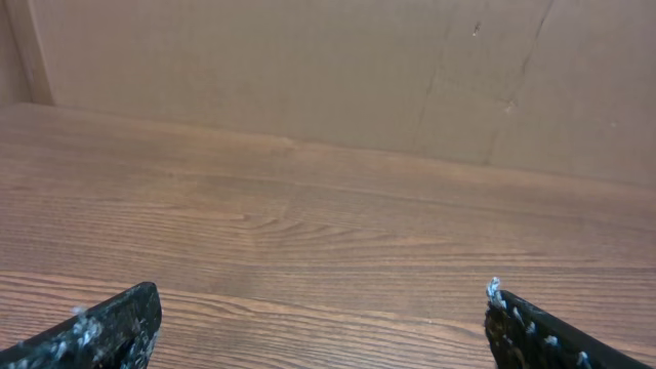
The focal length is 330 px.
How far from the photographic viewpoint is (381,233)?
0.406m

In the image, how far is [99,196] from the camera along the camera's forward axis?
1.304ft

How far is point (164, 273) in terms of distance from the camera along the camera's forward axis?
31.0 centimetres

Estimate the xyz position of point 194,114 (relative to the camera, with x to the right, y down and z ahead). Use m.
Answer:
(-0.248, -0.130, 0.612)

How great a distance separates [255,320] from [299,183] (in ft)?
0.765

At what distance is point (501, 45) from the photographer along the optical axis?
0.536 metres

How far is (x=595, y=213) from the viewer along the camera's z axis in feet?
1.702

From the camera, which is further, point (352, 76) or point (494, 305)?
point (352, 76)

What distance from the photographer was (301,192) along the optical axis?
46.2cm

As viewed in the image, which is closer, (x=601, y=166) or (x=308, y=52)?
(x=308, y=52)

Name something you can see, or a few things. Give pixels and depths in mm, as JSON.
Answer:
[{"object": "brown cardboard wall", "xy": [309, 62], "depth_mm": 560}]

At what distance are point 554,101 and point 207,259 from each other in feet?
2.003

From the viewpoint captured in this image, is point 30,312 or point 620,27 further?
point 620,27

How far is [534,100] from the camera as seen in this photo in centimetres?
57.7

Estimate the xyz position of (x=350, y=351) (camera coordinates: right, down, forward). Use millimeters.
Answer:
(17, 133, 266)

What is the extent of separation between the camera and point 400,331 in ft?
0.946

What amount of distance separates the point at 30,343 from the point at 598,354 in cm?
10.3

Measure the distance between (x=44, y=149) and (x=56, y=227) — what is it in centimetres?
20.6
